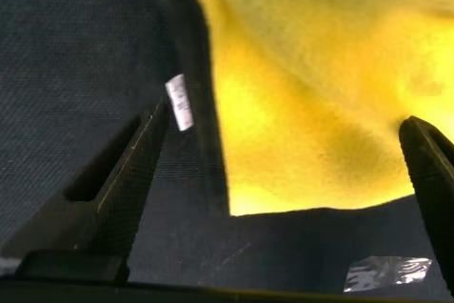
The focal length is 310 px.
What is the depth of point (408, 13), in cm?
11.6
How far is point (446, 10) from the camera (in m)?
0.114
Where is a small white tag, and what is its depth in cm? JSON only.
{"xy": [175, 85], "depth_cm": 13.0}
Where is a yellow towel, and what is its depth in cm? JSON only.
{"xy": [350, 51], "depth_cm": 11.9}
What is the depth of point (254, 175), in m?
0.149
